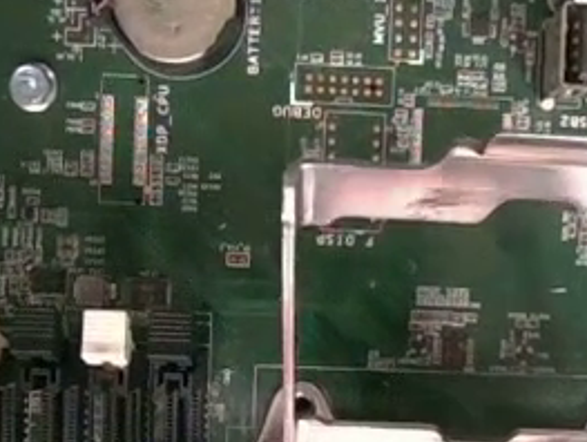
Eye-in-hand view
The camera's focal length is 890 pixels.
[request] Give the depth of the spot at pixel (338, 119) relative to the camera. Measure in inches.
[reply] 6.1
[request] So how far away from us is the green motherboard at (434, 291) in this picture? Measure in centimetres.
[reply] 15.3
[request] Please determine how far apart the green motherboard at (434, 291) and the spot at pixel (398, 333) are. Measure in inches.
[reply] 0.4
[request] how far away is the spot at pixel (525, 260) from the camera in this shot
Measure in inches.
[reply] 6.0
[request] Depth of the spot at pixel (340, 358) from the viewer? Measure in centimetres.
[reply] 15.3
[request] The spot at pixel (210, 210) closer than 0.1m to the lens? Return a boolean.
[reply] false
